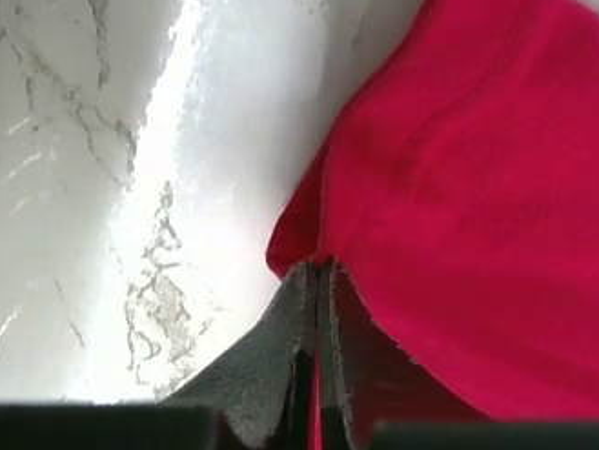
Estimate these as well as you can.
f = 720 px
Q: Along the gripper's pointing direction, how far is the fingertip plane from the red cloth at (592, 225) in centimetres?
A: 1.4 cm
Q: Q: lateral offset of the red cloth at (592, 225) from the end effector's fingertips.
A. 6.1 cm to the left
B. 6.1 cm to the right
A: B
